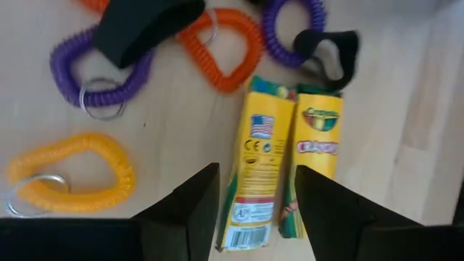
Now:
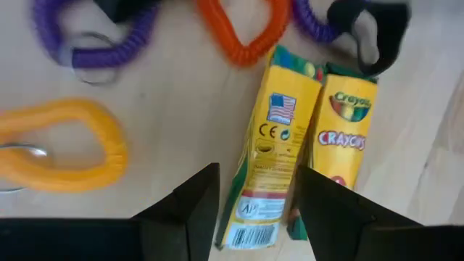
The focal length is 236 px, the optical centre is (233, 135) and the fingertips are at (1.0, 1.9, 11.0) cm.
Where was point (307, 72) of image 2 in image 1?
[280, 94]
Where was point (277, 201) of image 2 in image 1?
[266, 204]
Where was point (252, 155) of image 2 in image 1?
[241, 167]
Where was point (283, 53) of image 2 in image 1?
[258, 81]
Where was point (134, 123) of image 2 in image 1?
[138, 149]
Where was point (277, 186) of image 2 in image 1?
[265, 191]
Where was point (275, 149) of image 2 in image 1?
[259, 160]
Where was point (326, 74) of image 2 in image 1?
[298, 93]
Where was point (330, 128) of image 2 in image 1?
[306, 138]
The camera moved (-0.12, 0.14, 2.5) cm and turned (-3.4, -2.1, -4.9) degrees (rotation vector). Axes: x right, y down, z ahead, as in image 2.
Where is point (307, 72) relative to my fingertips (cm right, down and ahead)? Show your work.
Same point in image 1: (280, 94)
Lens distortion: small
Without the rotation = (280, 94) rotated by (3.4, 2.1, 4.9) degrees = (294, 84)
Parallax in x = 294 - 307 = -13 px
Pixels from centre = 294 - 233 = 61 px
Depth = (focal length * move right - pixels from centre * move ahead) / parallax = (236 * (-0.12) - 61 * 2.5) / (-13) = (-28.32 - 152.5) / (-13) = -180.82 / (-13) = 13.9 cm
Right of the camera = (x - centre x) * depth / focal length = (307 - 233) * 13.9 / 236 = 4.4 cm
Down from the camera = (y - centre y) * depth / focal length = (72 - 135) * 13.9 / 236 = -3.7 cm
From the fingertips = (right, down, depth) - fingertips = (4.4, -3.7, 13.9) - (1.0, 1.9, 11.0) = (3.4, -5.6, 2.9) cm
Between the fingers? no
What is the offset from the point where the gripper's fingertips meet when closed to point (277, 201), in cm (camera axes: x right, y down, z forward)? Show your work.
Same point in image 1: (266, 204)
Lens distortion: small
Without the rotation = (266, 204) rotated by (3.4, 2.1, 4.9) degrees = (269, 192)
Parallax in y = 192 - 201 = -9 px, too small to triangulate
Estimated depth ~ 14.1 cm
Right of the camera = (x - centre x) * depth / focal length = (277 - 233) * 14.1 / 236 = 2.6 cm
Down from the camera = (y - centre y) * depth / focal length = (201 - 135) * 14.1 / 236 = 3.9 cm
From the fingertips = (right, down, depth) - fingertips = (2.6, 3.9, 14.1) - (1.0, 1.9, 11.0) = (1.6, 2.0, 3.1) cm
Between the fingers? no
